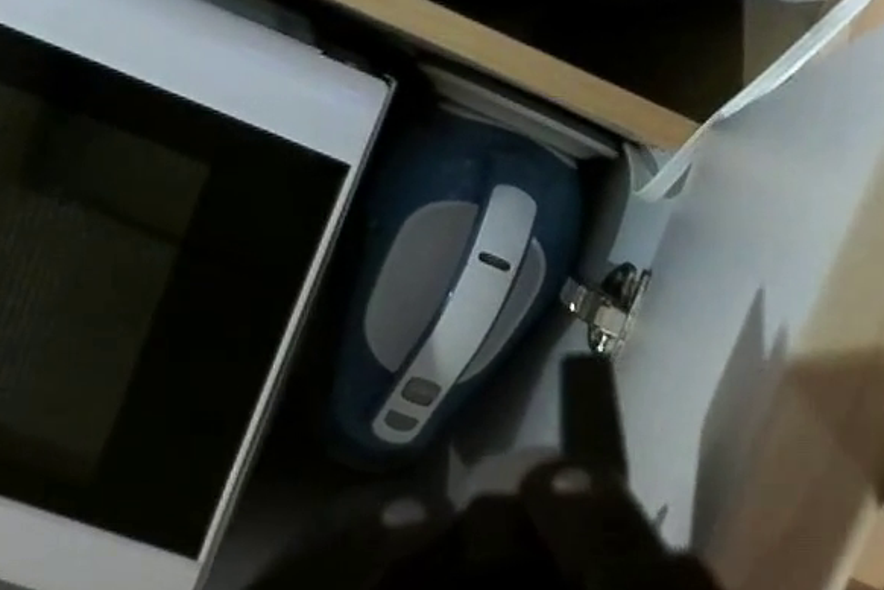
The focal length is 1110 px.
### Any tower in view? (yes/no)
No.

### How long is the blue appliance, in cm?
About 21cm.

### Point to the white microwave, then give the depth in cm.
(15,212), 49cm

